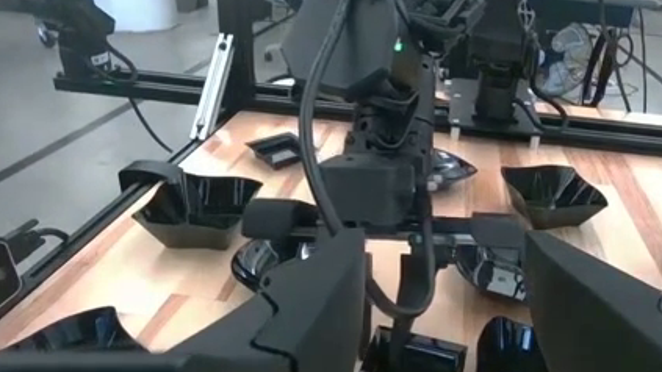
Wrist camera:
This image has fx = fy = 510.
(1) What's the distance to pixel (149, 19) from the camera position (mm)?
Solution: 4045 millimeters
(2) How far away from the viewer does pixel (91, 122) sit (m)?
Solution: 2.744 meters
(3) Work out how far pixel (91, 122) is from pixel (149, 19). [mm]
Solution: 1625 millimeters
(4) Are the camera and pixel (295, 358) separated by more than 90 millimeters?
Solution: no
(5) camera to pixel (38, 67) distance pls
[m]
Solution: 3.531 meters
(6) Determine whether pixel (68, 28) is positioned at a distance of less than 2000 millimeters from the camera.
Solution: yes
